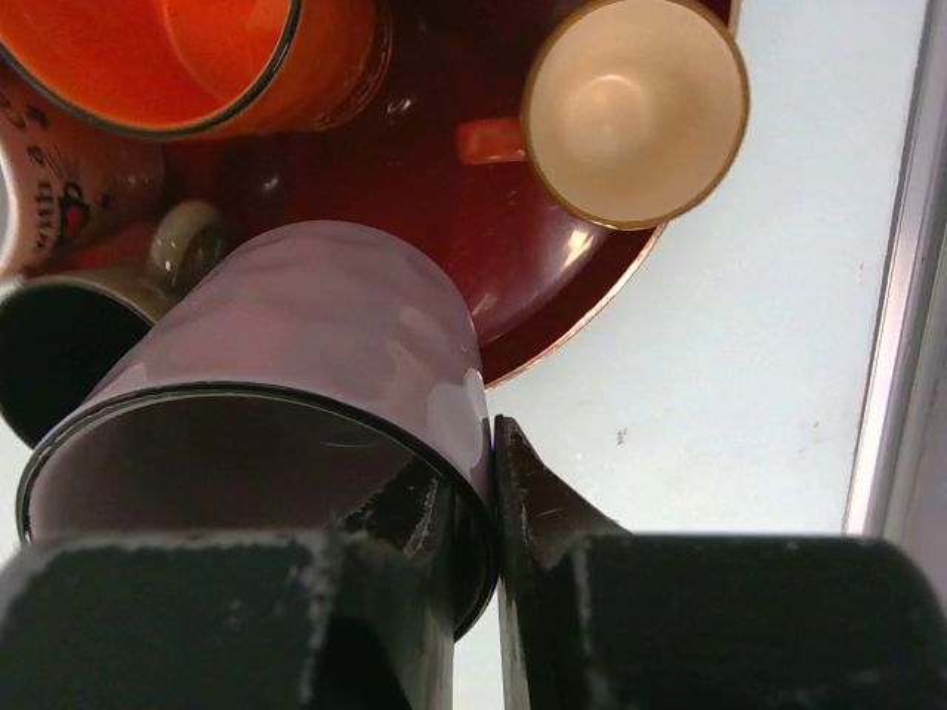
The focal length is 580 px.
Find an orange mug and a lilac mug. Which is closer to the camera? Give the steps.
Orange mug: pixel (629, 126), depth ~ 20.6 cm
Lilac mug: pixel (314, 369), depth ~ 9.4 cm
Compare the depths: 9.4 < 20.6
Closer: lilac mug
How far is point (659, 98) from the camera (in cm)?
19.6
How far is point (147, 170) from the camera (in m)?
0.217
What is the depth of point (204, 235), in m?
0.177
